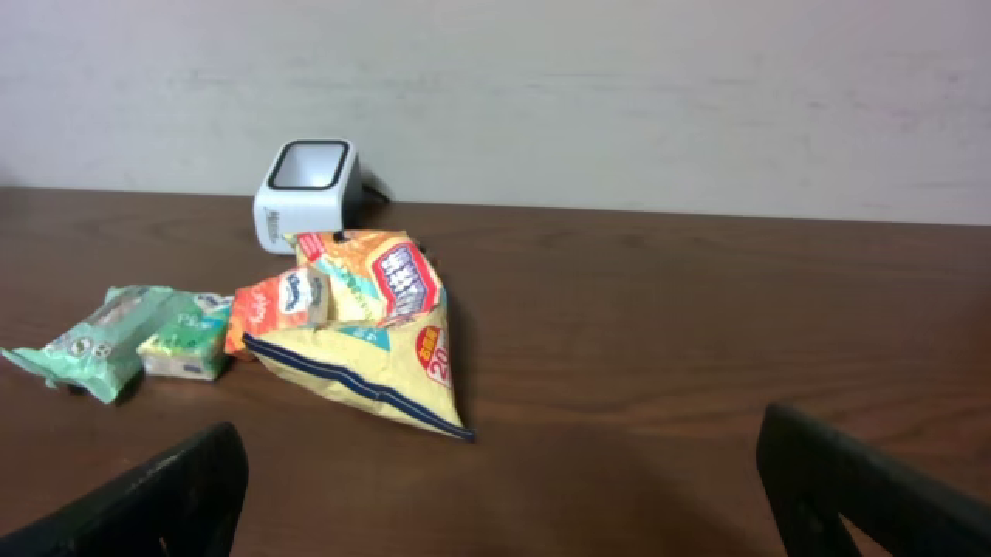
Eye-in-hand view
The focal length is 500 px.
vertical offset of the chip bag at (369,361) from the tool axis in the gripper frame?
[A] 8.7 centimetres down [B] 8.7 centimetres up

A

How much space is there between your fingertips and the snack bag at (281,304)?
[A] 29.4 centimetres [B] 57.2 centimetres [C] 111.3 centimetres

A

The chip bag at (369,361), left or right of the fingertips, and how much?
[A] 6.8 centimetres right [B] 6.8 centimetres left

B

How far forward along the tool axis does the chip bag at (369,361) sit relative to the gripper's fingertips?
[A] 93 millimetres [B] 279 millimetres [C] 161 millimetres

C

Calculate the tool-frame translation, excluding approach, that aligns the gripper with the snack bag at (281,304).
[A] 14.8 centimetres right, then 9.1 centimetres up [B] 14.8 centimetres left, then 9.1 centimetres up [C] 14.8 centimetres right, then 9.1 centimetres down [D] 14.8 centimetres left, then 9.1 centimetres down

D

